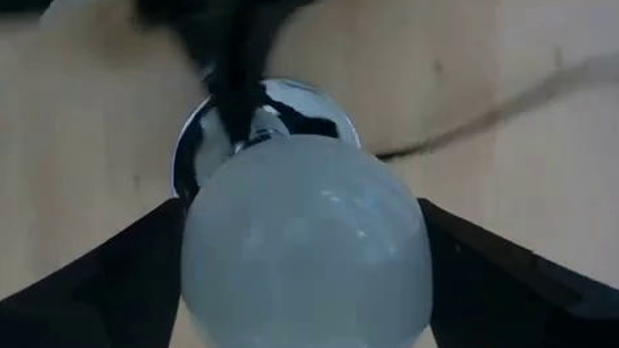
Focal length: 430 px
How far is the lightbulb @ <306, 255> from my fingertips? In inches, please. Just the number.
1.0

